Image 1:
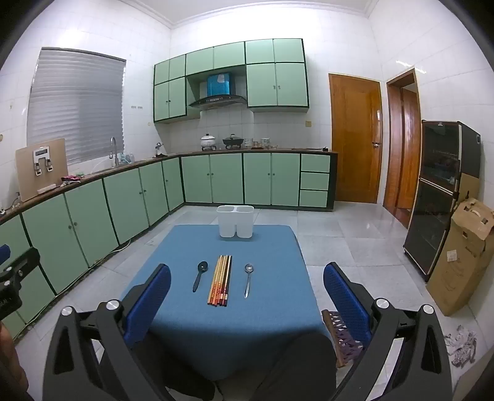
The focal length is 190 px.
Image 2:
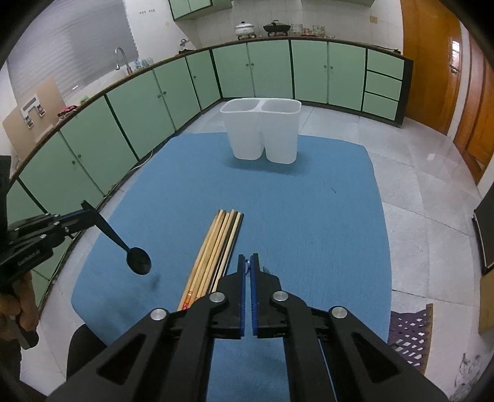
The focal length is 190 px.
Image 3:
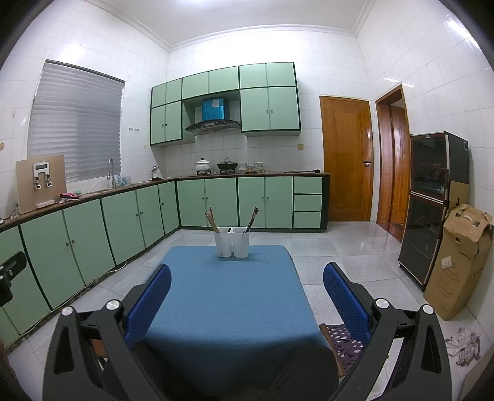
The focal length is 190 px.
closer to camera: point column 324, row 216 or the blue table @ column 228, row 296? The blue table @ column 228, row 296, it seems.
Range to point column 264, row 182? 242 cm.
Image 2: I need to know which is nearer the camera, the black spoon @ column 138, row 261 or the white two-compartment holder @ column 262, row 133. The black spoon is in front.
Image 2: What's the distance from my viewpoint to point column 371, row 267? Close to 23 cm.
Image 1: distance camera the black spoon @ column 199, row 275 The black spoon @ column 199, row 275 sits about 57 cm away.
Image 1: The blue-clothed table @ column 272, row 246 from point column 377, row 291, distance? About 95 cm.
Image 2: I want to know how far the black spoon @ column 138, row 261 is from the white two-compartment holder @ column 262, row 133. Somewhere around 31 cm.
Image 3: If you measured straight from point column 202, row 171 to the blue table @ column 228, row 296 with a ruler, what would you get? Estimated: 246 cm.
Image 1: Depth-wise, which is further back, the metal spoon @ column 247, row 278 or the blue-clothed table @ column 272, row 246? The blue-clothed table is deeper.
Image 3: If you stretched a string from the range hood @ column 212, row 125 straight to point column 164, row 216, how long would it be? About 142 cm apart.
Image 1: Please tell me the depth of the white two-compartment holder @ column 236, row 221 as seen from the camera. Roughly 79 cm.
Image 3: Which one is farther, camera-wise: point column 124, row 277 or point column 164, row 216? I'd go with point column 164, row 216.
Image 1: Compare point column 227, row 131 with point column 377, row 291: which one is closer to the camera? Point column 377, row 291 is the nearer one.
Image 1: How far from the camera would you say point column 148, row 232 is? That's 197 cm.
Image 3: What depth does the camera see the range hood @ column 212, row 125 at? The camera is 245 cm from the range hood @ column 212, row 125.
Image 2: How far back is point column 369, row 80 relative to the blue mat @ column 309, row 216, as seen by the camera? Around 87 cm, I think.
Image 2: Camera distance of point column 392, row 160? Approximately 107 cm.
